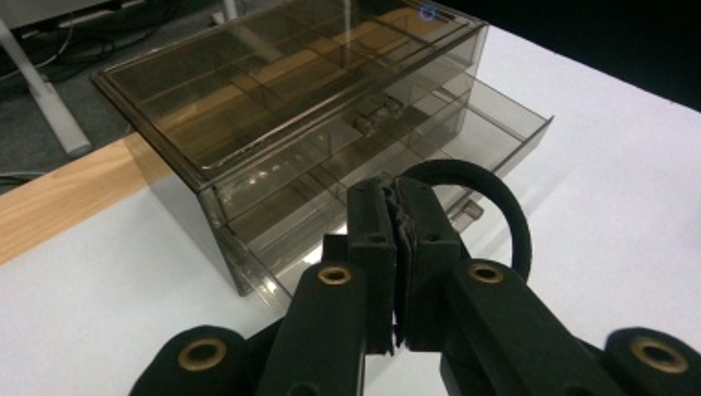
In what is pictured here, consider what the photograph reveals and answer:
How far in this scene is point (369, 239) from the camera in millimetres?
82

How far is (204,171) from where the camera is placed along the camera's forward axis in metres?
0.184

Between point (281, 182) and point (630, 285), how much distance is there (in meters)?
0.240

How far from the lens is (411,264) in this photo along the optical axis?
79 millimetres

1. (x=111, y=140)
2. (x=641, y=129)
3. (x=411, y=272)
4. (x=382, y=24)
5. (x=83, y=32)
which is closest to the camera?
(x=411, y=272)

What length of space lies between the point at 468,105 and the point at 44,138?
1447 millimetres

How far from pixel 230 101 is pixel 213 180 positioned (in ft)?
0.454

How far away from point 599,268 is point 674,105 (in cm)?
23.7

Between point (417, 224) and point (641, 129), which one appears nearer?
point (417, 224)

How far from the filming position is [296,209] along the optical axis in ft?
0.782

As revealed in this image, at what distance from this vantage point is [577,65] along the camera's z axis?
437 millimetres

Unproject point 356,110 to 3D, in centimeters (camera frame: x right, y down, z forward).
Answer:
(0.4, -5.1, 23.2)

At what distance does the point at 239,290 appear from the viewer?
24.7 cm

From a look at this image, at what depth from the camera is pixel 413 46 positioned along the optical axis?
315 millimetres

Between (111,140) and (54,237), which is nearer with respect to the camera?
(54,237)

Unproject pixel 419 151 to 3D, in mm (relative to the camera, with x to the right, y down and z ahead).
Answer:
(54, -37, 312)

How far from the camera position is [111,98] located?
22.3cm

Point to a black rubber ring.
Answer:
(496,202)
